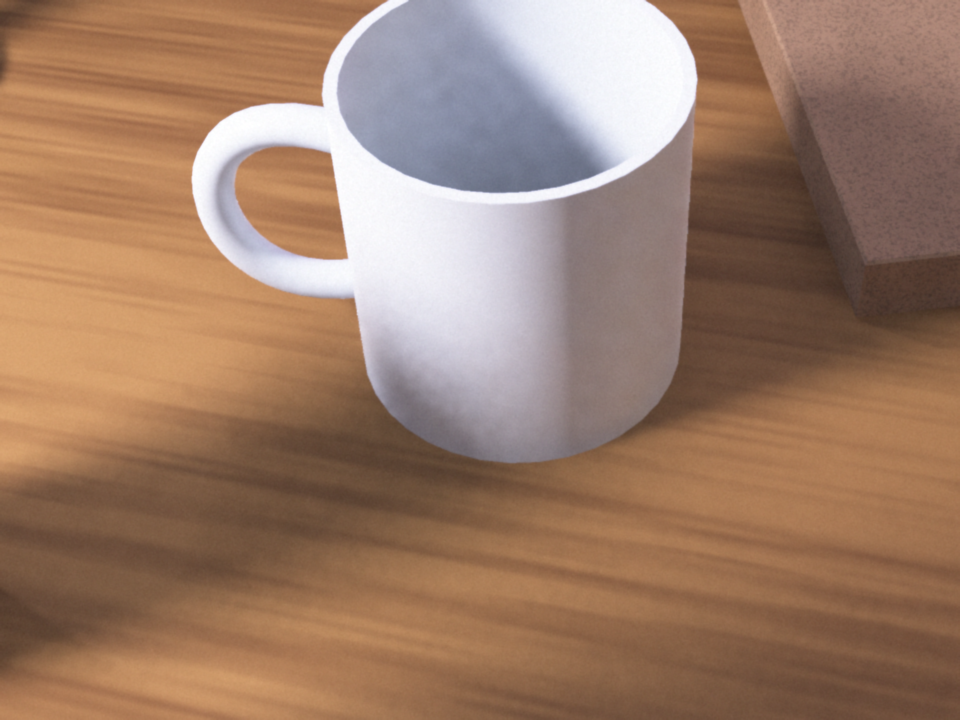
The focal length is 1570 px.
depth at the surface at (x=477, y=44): 0.384 m.
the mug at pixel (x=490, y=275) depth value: 0.334 m.
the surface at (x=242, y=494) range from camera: 0.379 m.
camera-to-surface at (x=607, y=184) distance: 0.321 m.
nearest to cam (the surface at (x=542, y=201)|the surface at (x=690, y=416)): The surface at (x=542, y=201).
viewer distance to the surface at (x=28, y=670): 0.349 m.
